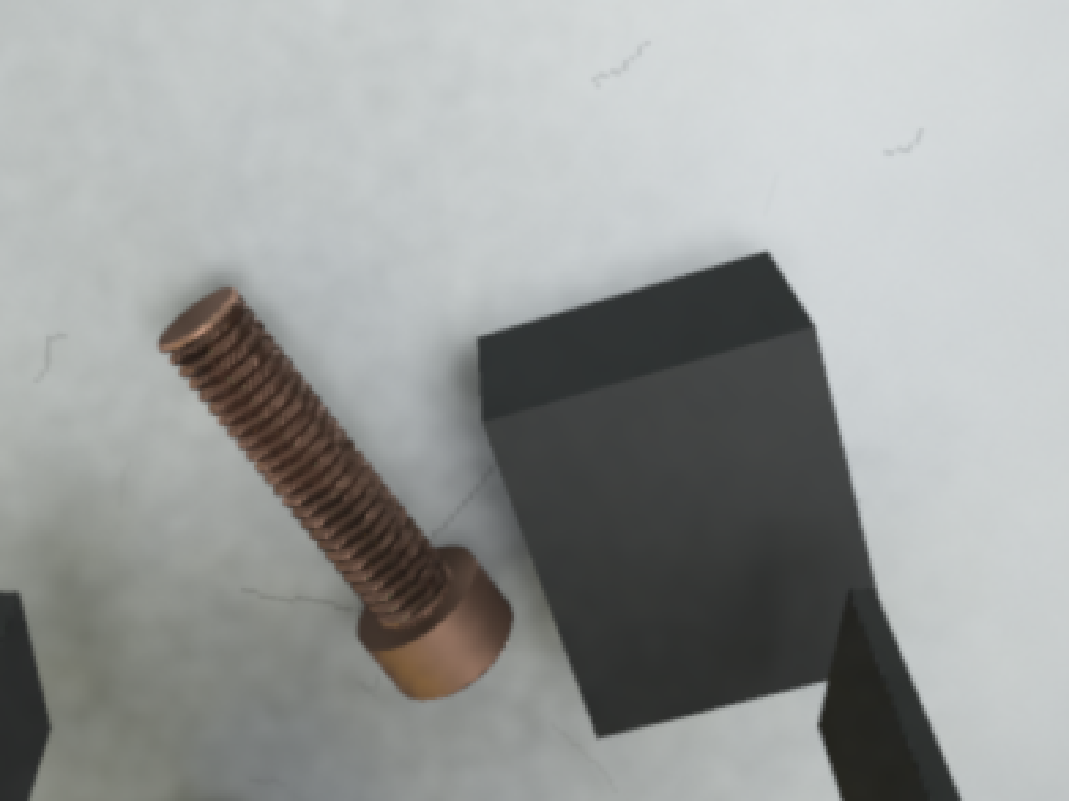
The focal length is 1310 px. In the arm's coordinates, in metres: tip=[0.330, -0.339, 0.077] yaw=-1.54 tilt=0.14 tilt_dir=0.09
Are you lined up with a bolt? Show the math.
Bolt: at (343, 504)
Going straight down, the gripper lands at: (436, 481)
Gap right in the picture ~ -0.011 m
Gap up in the picture ~ 0.005 m
Picture right, in the arm's axes = (cos(yaw), sin(yaw)) = (cos(-1.54), sin(-1.54)) = (0.031, -1.000)
Picture up, in the arm's axes = (-sin(yaw), cos(yaw)) = (1.000, 0.031)
Move = gap right * picture right + gap up * picture up = -0.011 * (0.031, -1.000) + 0.005 * (1.000, 0.031) = (0.005, 0.011) m
Target = tip + move = (0.330, -0.339) + (0.005, 0.011) = (0.335, -0.328) m
Length of the move = sqrt(0.005**2 + 0.011**2) = 0.012 m
Lined up (within 0.02 m)? 0.012 < 0.02, so yes
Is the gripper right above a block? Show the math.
Block: at (679, 490)
Going straight down, the gripper lands at: (436, 481)
Gap right in the picture ~ 0.027 m
Gap up in the picture ~ 0.013 m
Picture right, in the arm's axes = (cos(yaw), sin(yaw)) = (cos(-1.54), sin(-1.54)) = (0.031, -1.000)
Picture up, in the arm's axes = (-sin(yaw), cos(yaw)) = (1.000, 0.031)
Move = gap right * picture right + gap up * picture up = 0.027 * (0.031, -1.000) + 0.013 * (1.000, 0.031) = (0.014, -0.027) m
Target = tip + move = (0.330, -0.339) + (0.014, -0.027) = (0.344, -0.366) m
Length of the move = sqrt(0.014**2 + (-0.027)**2) = 0.030 m
Lined up (within 0.02 m)? 0.030 >= 0.02, so no
